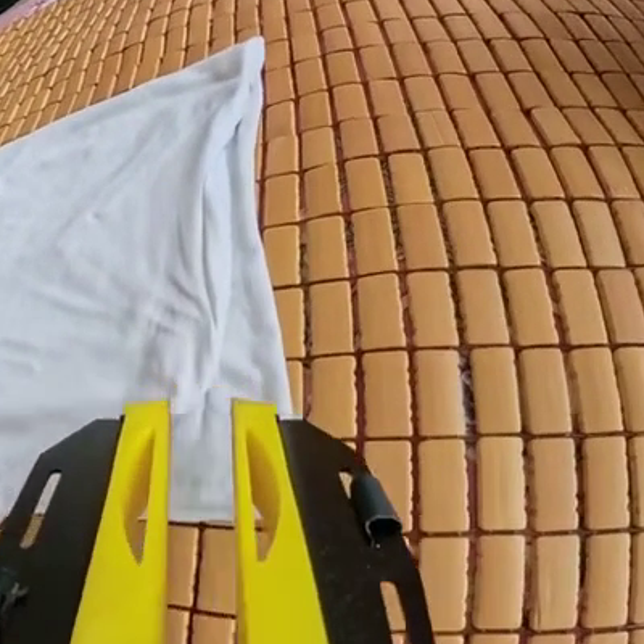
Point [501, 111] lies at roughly 25cm from the camera.
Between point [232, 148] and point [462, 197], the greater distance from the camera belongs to point [232, 148].
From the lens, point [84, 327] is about 23cm away.
